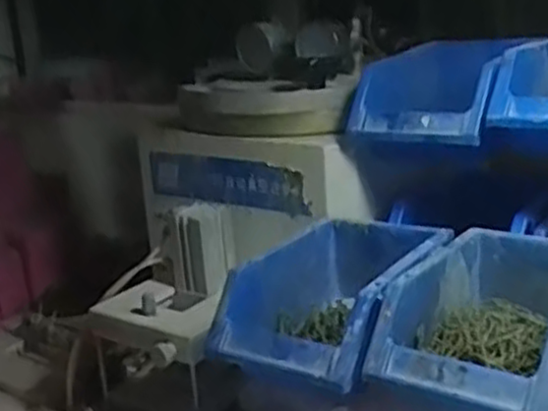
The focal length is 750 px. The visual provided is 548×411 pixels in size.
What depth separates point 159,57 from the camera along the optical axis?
1222 millimetres

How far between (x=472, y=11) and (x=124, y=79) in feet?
1.886

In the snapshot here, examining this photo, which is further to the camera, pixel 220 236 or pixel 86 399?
pixel 86 399

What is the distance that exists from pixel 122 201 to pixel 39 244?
233 millimetres

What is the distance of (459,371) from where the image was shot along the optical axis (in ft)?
1.498

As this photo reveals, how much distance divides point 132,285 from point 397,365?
33.7 cm

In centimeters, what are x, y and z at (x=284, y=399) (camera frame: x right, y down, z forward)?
(0.8, 13.8, 53.4)

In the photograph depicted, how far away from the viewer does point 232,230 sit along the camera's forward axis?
2.346 feet

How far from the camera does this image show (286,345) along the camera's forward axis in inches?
20.32

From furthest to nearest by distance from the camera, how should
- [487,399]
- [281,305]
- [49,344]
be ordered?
[49,344]
[281,305]
[487,399]

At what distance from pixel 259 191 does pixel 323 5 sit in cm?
53.3

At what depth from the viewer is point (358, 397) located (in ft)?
1.684

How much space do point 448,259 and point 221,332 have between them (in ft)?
0.573

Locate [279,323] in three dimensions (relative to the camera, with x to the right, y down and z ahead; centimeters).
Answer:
(0.5, 9.3, 59.1)

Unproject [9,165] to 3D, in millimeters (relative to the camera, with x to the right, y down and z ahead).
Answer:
(-345, -52, 992)

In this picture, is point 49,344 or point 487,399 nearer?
point 487,399

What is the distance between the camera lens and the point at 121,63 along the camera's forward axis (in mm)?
1240

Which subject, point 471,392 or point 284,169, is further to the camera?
point 284,169

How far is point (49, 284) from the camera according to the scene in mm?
1102

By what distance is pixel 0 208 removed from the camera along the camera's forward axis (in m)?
1.017

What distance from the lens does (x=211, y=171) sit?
75.0 cm

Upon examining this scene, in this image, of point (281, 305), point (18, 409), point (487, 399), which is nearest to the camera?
point (487, 399)

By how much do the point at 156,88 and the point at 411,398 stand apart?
85.8 cm
